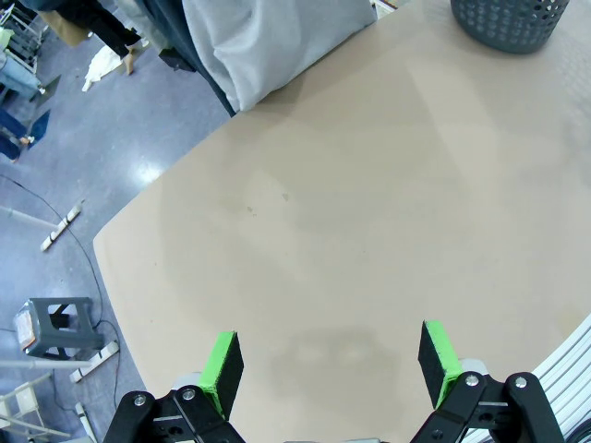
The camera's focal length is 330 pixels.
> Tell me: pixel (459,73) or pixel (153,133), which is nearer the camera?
Pixel (459,73).
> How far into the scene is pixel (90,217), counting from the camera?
69.8 inches.
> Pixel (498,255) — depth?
14.7 inches.
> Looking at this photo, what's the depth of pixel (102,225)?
68.0 inches.
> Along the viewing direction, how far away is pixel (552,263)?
13.6 inches.
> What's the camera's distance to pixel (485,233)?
15.2 inches.
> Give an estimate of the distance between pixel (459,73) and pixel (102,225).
74.8 inches.
